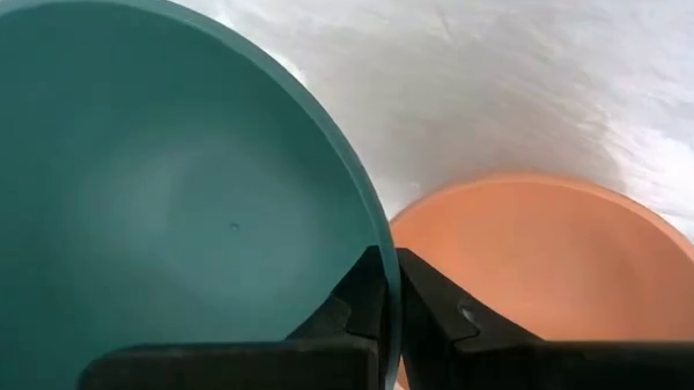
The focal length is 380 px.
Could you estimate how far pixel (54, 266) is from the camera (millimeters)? 142 mm
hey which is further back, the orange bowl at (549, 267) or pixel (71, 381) The orange bowl at (549, 267)
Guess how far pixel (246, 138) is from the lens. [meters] 0.128 m
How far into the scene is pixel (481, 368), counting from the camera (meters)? 0.046 m
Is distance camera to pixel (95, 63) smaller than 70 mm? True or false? False
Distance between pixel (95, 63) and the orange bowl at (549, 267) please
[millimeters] 221 mm
